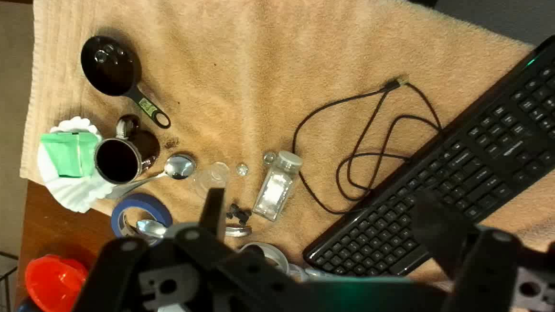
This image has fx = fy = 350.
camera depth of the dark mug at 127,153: 0.537m
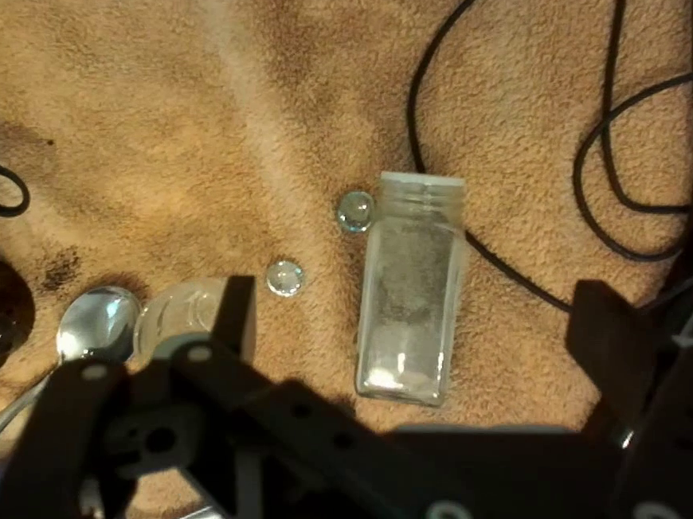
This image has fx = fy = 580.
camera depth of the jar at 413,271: 0.265m
